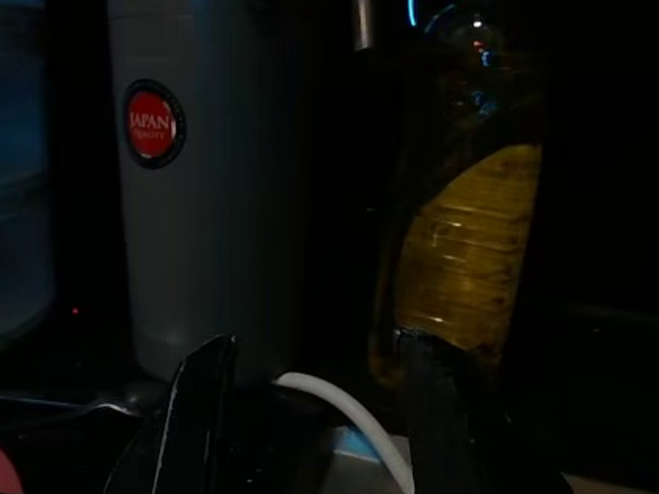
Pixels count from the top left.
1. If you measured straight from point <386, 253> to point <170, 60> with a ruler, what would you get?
16.9 cm
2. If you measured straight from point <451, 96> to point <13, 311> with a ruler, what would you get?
31.0 cm
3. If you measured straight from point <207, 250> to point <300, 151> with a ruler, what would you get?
7.6 cm
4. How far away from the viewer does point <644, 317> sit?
43.5 cm
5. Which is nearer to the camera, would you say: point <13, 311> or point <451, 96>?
point <451, 96>
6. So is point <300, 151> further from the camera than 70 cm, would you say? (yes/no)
no
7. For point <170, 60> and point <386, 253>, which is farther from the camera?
point <386, 253>
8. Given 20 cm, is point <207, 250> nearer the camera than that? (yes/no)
no
